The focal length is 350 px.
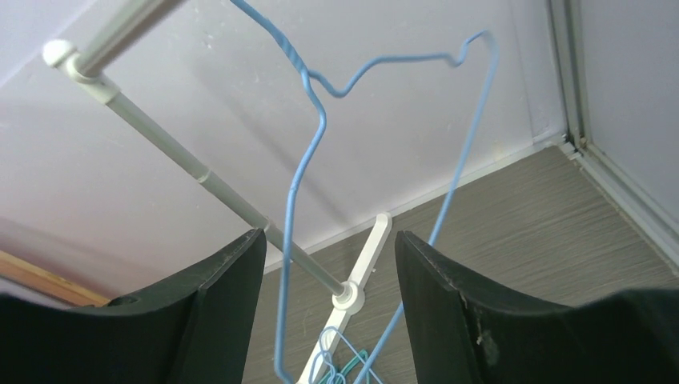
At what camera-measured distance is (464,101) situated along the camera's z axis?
0.587m

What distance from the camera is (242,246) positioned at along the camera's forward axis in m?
0.120

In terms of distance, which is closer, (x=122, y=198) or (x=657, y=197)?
(x=657, y=197)

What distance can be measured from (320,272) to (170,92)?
0.377 metres

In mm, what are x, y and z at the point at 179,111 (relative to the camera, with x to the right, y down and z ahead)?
(-257, -140, 570)

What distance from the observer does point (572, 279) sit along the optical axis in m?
0.475

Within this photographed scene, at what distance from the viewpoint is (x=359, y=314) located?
62.5 cm

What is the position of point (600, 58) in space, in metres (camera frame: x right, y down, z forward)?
(0.359, -0.187, 0.463)

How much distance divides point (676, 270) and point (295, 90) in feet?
1.858

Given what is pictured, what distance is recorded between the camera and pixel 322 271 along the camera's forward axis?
57.9 cm

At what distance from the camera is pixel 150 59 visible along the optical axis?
1.674 ft

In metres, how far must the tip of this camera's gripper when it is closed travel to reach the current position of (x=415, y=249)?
0.044

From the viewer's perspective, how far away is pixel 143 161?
63.1cm

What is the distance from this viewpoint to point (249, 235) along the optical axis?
0.441 ft

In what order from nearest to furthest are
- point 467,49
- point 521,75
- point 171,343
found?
point 171,343
point 467,49
point 521,75

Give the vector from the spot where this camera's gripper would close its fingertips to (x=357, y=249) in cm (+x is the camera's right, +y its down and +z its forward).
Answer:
(5.0, 9.3, 57.7)

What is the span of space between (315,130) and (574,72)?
0.422 meters

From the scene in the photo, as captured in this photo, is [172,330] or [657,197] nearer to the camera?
[172,330]

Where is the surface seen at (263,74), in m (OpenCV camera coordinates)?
(-0.111, -0.189, 0.536)

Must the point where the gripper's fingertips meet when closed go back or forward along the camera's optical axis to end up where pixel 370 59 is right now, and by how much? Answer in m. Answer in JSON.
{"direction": "forward", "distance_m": 0.380}

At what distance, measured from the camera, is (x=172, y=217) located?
728mm

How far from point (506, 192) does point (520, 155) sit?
0.088 metres

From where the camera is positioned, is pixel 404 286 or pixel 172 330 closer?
pixel 172 330

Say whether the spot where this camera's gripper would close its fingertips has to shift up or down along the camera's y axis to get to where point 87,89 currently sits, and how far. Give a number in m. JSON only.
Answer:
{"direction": "up", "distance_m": 0.125}

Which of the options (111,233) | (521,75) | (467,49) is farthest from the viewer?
(111,233)

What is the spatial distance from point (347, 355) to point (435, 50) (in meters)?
0.515
